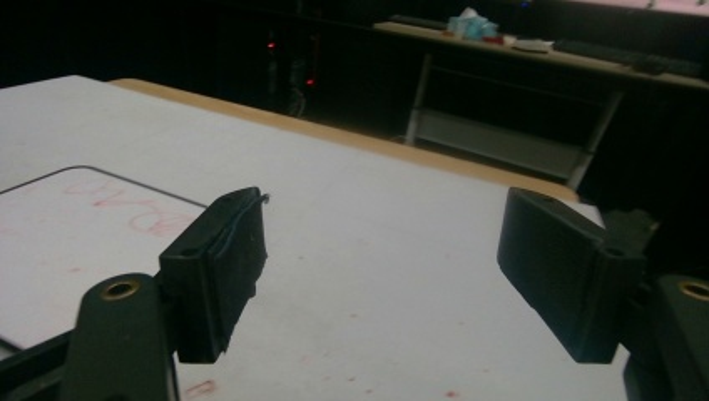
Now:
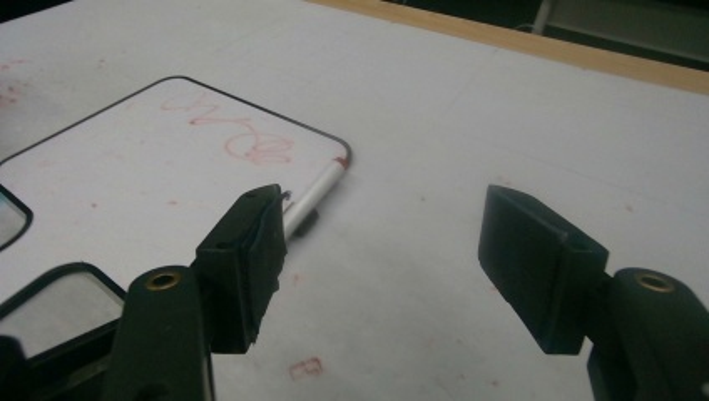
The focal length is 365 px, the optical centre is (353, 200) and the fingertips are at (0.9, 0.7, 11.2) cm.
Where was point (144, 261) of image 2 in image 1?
[44, 320]
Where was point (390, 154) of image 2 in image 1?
[276, 226]
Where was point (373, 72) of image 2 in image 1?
[265, 166]
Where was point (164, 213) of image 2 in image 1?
[66, 279]
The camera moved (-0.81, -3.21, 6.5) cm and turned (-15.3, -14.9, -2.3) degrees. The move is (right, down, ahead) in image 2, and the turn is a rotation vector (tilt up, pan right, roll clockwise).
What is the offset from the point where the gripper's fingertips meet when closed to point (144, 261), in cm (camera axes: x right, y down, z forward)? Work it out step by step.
Match in image 1: (44, 320)
Lens distortion: small
Corrected for the turn = (44, 320) rotated by (15.3, 14.9, 2.3) degrees = (187, 200)
Disparity in y = 200 − 261 = -61 px
Pixels from centre = 200 − 200 = 0 px
Depth = (focal length × move down − pixels from centre × move ahead) ÷ disparity = (365 × (-3.21) − 0 × 6.5) ÷ (-61) = (-1171.65 − 0) ÷ (-61) = -1171.65 ÷ (-61) = 19.2 cm
Right of the camera = (x − centre x) × depth ÷ focal length = (144 − 353) × 19.2 ÷ 365 = -11.0 cm
Down from the camera = (y − centre y) × depth ÷ focal length = (261 − 200) × 19.2 ÷ 365 = 3.2 cm
Offset = (right, down, depth) − fingertips = (-11.0, 3.2, 19.2) − (0.9, 0.7, 11.2) = (-11.9, 2.5, 8.0) cm
Between the fingers? no
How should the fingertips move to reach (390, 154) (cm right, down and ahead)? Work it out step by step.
Match in image 1: (276, 226)
Lens distortion: small
Corrected for the turn = (276, 226) rotated by (15.3, 14.9, 2.3) degrees = (373, 126)
Disparity in y = 126 − 154 = -28 px
Pixels from centre = 126 − 200 = -74 px
Depth = (focal length × move down − pixels from centre × move ahead) ÷ disparity = (365 × (-3.21) − (-74) × 6.5) ÷ (-28) = (-1171.65 − (-481)) ÷ (-28) = -690.65 ÷ (-28) = 24.7 cm
Right of the camera = (x − centre x) × depth ÷ focal length = (390 − 353) × 24.7 ÷ 365 = 2.5 cm
Down from the camera = (y − centre y) × depth ÷ focal length = (154 − 200) × 24.7 ÷ 365 = -3.1 cm
Offset = (right, down, depth) − fingertips = (2.5, -3.1, 24.7) − (0.9, 0.7, 11.2) = (1.6, -3.8, 13.5) cm
Between the fingers? no
